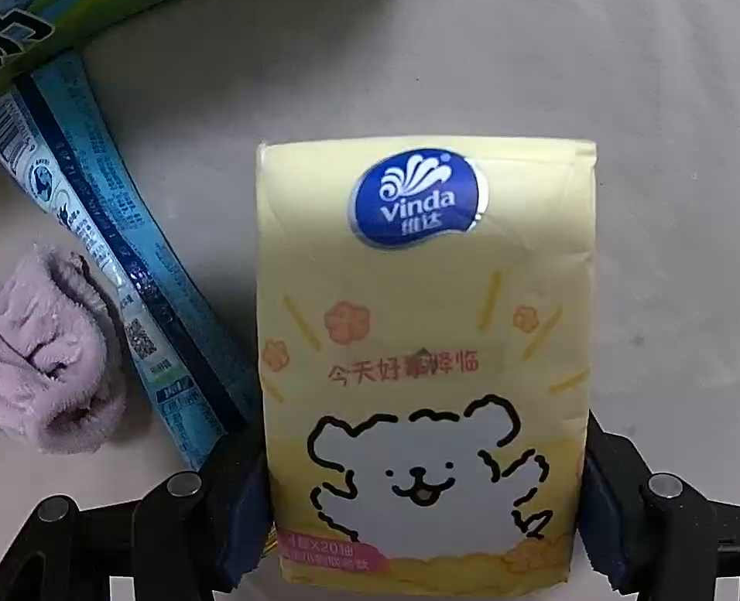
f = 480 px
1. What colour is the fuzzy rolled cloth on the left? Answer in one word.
Pink
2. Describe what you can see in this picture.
A yellow Vinda pack with a cartoon animal on it sits between two black gripper fingers, with a blue packet, a fuzzy pink cloth and part of a green package to the left on a pale grey surface.
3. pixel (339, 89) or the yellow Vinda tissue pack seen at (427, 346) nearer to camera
the yellow Vinda tissue pack seen at (427, 346)
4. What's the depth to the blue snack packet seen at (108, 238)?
approximately 11.9 cm
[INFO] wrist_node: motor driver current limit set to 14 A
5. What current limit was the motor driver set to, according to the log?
The motor driver current limit was set to 14 A.
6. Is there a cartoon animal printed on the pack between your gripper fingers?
Yes, there is.
